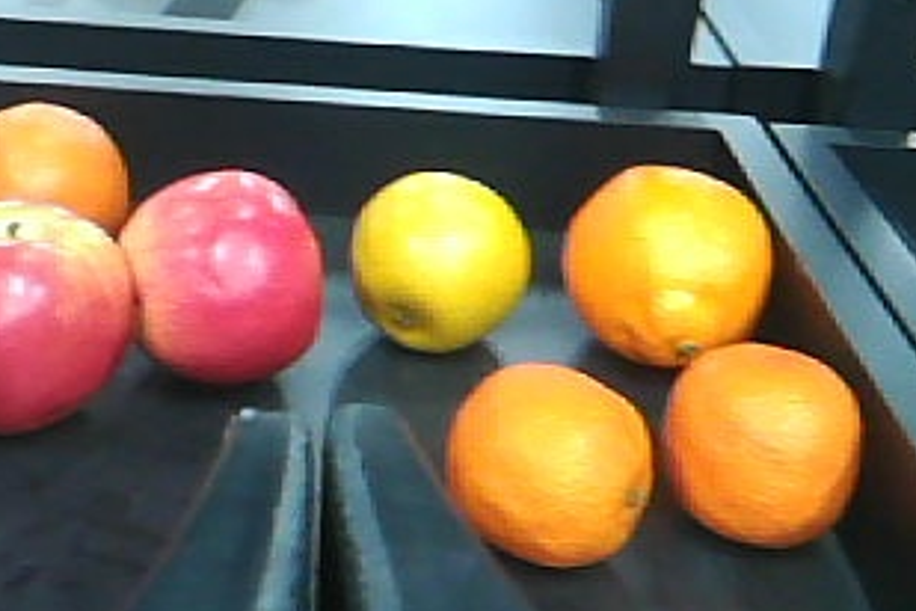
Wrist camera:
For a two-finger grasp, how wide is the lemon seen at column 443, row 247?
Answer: About 8.3 centimetres, judging by the image.
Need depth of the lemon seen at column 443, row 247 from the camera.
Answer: 66.4 centimetres or so.
